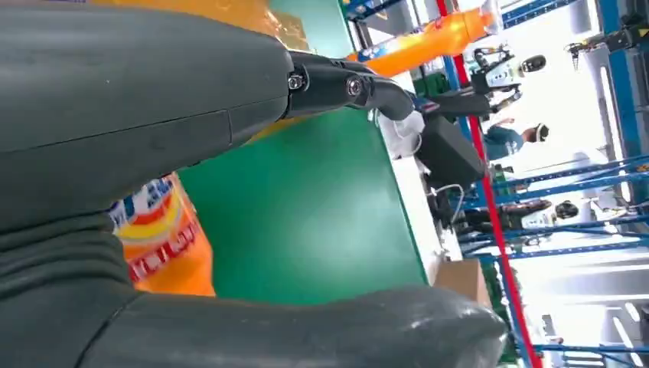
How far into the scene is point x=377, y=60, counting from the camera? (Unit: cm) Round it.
Maybe 60 cm.
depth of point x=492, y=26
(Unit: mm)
Around 532 mm.
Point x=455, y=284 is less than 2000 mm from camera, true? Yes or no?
yes
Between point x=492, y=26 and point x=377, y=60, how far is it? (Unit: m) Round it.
Approximately 0.19 m.
